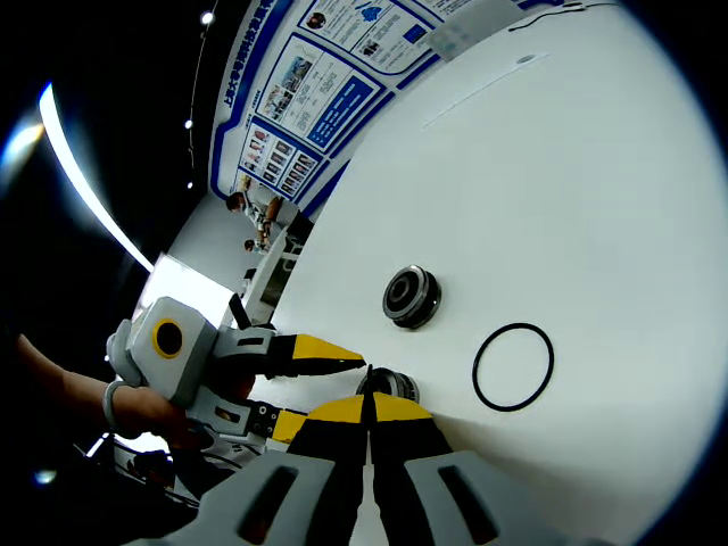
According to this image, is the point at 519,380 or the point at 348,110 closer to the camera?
the point at 519,380

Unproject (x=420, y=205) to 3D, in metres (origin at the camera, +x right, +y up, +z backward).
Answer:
(0.055, 0.080, -0.243)

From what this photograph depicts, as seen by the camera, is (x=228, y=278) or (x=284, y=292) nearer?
(x=284, y=292)

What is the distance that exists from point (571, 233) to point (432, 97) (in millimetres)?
559

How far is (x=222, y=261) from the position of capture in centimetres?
377.7

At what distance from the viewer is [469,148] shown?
217 mm

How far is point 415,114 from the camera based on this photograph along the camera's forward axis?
18.80 inches

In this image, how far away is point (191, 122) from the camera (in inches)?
70.45

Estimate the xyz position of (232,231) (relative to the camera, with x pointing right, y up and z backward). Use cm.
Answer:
(-253.2, 92.2, -391.6)

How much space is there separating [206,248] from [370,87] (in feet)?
12.334

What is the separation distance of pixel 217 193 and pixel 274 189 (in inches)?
60.17

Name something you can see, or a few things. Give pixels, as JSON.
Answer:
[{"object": "ring", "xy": [513, 365]}]

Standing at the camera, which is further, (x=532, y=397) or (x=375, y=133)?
(x=375, y=133)

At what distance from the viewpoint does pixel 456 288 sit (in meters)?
0.151

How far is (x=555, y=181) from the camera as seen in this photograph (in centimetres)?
11.2

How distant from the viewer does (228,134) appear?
2428 millimetres

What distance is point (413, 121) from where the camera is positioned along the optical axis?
45.8cm

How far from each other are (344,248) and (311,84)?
233.3 centimetres
